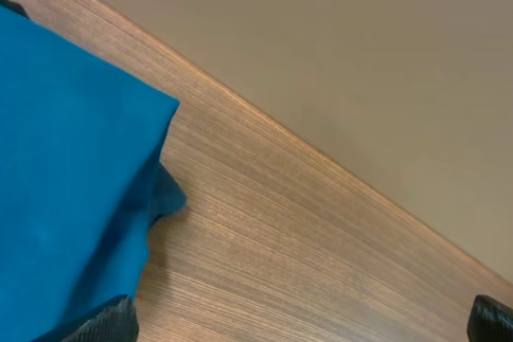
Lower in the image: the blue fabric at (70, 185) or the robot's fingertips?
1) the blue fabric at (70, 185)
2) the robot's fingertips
2
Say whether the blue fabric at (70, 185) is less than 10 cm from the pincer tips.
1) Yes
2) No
2
